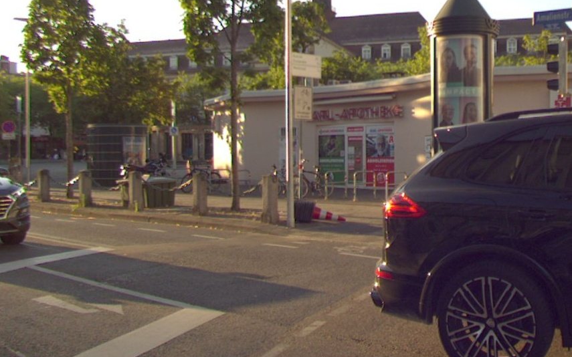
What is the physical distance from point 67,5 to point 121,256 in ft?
48.5

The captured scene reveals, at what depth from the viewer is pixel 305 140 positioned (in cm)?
2804

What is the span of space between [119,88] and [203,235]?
22.3 m

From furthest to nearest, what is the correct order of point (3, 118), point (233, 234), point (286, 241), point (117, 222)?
point (3, 118) → point (117, 222) → point (233, 234) → point (286, 241)

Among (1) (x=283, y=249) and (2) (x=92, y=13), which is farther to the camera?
(2) (x=92, y=13)

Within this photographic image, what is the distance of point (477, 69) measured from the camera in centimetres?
1442

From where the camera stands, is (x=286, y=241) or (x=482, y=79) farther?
(x=482, y=79)

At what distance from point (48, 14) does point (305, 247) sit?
15.1m

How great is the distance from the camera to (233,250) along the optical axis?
432 inches

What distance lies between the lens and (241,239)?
41.4ft

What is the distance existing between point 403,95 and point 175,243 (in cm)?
1410

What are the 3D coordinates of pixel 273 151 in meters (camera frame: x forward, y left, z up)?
(28.93, 0.44, 1.14)

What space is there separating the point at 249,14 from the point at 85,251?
8.56m

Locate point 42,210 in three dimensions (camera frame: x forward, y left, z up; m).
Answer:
(21.43, 7.09, -0.90)

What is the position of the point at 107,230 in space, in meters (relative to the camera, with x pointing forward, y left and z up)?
(14.65, 3.60, -1.02)

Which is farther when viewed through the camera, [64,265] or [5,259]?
[5,259]

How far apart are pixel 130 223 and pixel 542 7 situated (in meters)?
11.0

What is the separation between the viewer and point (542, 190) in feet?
12.5

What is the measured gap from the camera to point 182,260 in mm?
9958

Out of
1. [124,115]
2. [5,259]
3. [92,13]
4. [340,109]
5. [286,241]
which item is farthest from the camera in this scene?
[124,115]

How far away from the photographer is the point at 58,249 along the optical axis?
441 inches

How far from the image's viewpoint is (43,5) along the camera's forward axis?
22.4 metres

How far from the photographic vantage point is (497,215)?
155 inches
